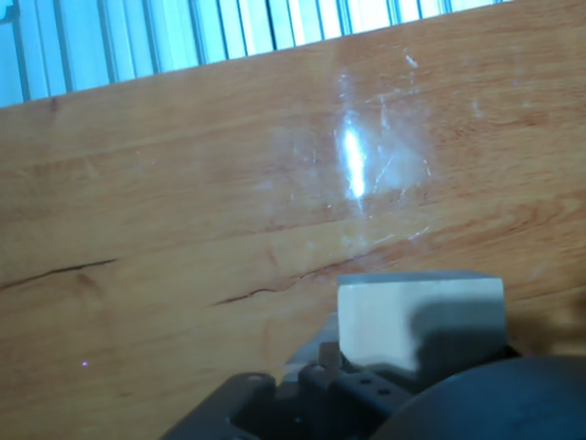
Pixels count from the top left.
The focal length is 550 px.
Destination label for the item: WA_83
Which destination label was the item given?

WA_83

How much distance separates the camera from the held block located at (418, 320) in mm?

167

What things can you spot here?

Wooden surface, pale block, dark gripper parts, ribbed bluish surface

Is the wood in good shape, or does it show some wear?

Worn, with cracks and scratches

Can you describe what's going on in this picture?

A camera looks down on a worn wooden surface with dark cracks, scratches and a bright patch of reflected light. Dark gripper parts and a pale block-shaped object are at the bottom, and a ribbed, light blue surface runs along the top.

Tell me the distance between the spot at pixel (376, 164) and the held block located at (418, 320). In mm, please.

344

